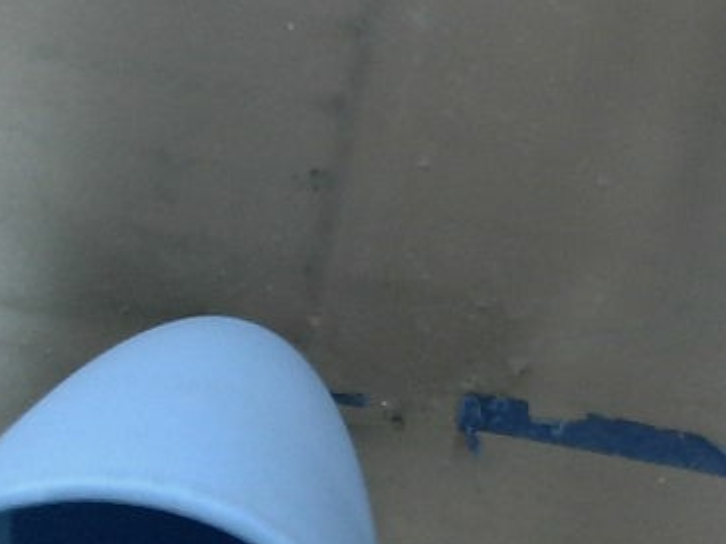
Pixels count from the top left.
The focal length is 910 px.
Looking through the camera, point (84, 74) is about 8.8 inches away.
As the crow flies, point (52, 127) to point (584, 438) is 6.3 inches.
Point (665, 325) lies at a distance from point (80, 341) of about 6.0 inches.
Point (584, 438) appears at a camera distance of 9.8 inches.
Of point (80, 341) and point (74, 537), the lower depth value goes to point (74, 537).
